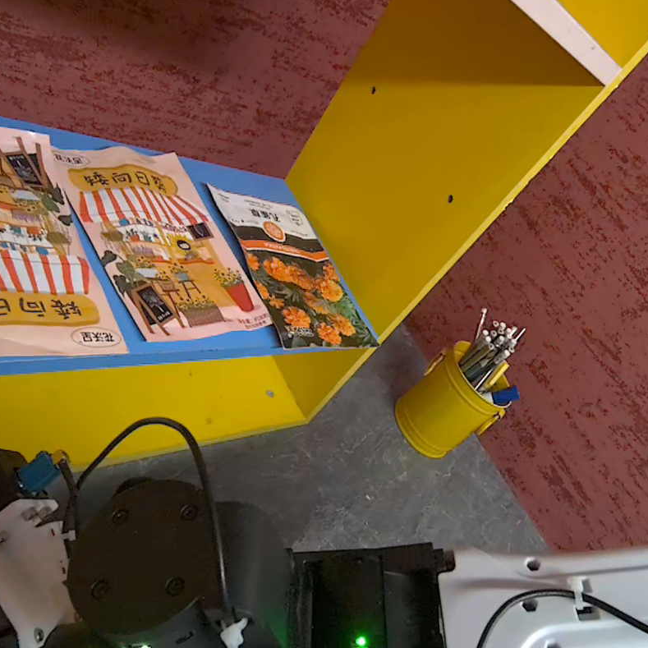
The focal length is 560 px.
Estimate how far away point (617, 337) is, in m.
0.731
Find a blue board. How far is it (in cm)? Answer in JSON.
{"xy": [245, 344], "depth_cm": 41.2}
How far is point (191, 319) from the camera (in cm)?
39.0
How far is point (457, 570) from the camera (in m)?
0.245
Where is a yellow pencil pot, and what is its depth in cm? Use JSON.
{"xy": [443, 413], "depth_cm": 67.2}
